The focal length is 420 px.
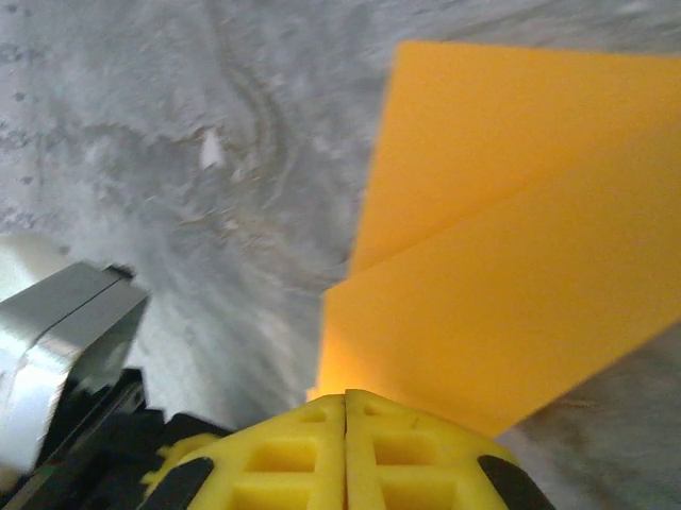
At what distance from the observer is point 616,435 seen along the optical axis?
7.8 cm

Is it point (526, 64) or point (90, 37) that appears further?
point (90, 37)

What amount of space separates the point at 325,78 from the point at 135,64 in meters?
0.184

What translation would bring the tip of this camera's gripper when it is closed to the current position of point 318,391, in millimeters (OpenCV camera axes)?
(-9, 9, 43)

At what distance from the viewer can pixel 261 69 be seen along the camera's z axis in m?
0.154

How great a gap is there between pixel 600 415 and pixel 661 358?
0.053 ft

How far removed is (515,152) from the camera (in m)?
0.086

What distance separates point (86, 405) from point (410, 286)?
0.343 feet

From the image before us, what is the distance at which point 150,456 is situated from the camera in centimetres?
14.0

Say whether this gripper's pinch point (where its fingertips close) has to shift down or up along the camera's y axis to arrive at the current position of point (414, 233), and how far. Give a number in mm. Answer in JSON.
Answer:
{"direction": "up", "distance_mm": 41}

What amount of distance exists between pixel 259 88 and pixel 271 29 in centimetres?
2.1

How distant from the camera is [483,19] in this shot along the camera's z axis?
9.0 cm

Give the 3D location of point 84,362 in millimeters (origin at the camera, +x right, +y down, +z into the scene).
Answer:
(-65, 27, 104)

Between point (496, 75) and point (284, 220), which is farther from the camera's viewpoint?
point (284, 220)

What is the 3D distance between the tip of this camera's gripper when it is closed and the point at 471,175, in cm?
6.0

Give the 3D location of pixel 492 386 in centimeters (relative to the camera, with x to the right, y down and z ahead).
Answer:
(3.2, 2.8, 8.8)

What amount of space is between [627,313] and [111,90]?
336 mm

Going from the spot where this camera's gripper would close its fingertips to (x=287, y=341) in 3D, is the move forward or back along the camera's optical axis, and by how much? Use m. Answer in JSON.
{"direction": "forward", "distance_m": 0.063}

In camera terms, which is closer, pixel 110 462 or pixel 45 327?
pixel 45 327

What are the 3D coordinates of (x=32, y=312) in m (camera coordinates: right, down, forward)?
(-0.074, 0.014, 0.098)

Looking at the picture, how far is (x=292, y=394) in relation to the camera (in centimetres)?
15.8

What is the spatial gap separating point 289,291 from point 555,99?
0.343ft

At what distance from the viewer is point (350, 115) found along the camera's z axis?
122 millimetres

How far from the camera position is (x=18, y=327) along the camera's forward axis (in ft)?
0.312

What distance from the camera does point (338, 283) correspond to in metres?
0.133

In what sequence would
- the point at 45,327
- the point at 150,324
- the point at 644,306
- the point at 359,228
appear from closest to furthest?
1. the point at 644,306
2. the point at 45,327
3. the point at 359,228
4. the point at 150,324

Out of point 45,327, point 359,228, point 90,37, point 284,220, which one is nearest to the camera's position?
point 45,327
